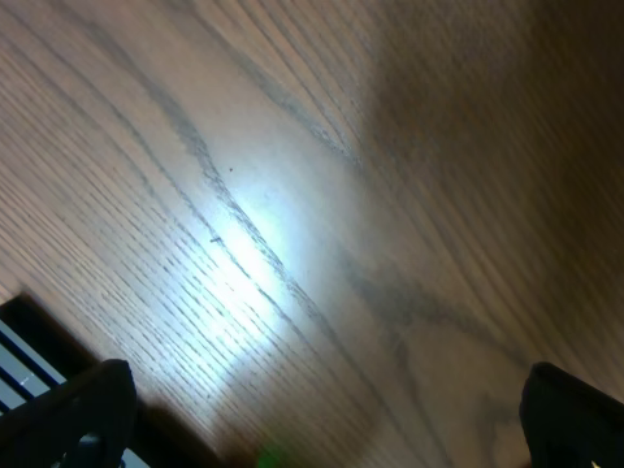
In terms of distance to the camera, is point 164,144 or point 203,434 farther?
point 203,434

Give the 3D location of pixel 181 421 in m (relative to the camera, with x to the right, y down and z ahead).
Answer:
(-0.083, 0.120, 0.269)

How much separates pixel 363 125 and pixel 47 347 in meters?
0.224

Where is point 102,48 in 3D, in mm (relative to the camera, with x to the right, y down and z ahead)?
(-106, -93, 215)

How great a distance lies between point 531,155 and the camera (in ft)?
0.668

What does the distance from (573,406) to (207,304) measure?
20.2 cm

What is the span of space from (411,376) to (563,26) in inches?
7.65

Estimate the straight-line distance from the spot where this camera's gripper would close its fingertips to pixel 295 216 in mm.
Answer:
138

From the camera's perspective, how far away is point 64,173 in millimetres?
234

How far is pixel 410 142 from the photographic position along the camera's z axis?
0.209 m

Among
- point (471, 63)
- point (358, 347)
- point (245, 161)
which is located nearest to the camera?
point (471, 63)

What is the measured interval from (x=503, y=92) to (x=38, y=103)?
23.8cm

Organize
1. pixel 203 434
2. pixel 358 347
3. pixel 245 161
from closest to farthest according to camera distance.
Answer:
pixel 245 161 < pixel 358 347 < pixel 203 434

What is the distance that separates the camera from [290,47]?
0.669ft

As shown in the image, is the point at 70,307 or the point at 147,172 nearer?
the point at 147,172

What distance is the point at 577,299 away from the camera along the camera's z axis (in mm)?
220

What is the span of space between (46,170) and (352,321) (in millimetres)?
189

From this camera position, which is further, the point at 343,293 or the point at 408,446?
the point at 408,446

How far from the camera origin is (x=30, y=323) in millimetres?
256

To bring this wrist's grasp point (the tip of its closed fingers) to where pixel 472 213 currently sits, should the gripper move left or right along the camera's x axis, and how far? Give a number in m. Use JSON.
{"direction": "right", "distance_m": 0.081}

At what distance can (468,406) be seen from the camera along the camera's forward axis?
244mm

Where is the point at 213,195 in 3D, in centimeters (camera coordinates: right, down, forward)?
(-5.2, -2.0, 22.8)

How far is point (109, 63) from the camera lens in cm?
21.6

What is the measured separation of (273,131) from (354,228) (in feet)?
0.212

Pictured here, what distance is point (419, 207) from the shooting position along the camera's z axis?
0.217m

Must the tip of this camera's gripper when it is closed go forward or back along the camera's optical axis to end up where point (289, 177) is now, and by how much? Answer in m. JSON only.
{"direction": "forward", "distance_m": 0.125}

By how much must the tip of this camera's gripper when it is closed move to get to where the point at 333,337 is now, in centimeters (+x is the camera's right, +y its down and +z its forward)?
(1.0, 2.5, 14.7)
